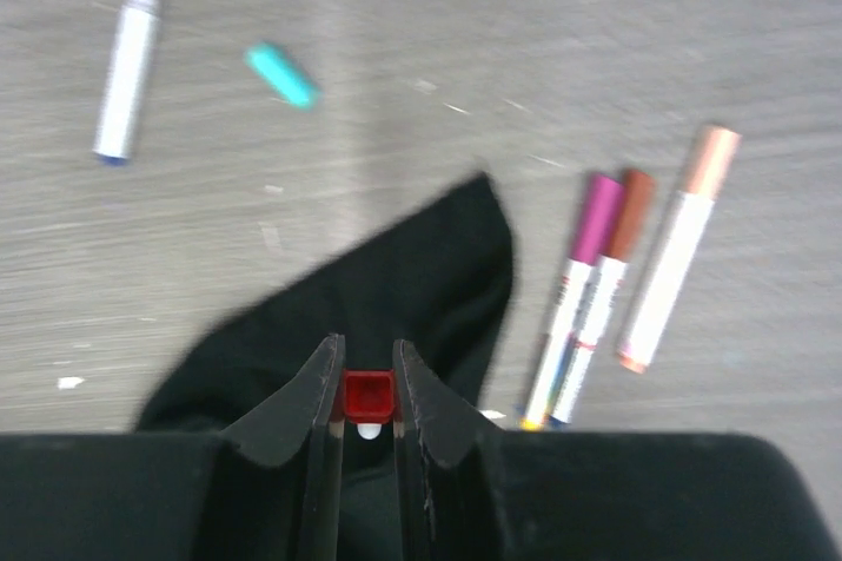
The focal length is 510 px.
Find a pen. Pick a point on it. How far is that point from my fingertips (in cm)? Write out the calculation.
Where the fingertips would meet: at (367, 351), depth: about 14.9 cm
Pen: at (718, 146), depth: about 22.5 cm
Ahead = object depth - fingertip depth = 22.5 - 14.9 = 7.6 cm
Right of the fingertips: about 15.5 cm
Down from the fingertips: about -8.2 cm
Distance = sqrt(ahead^2 + right^2 + down^2) = sqrt(7.6^2 + 15.5^2 + (-8.2)^2) = 19.1 cm
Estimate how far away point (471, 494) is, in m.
0.041
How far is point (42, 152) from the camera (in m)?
0.246
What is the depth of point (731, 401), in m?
0.279
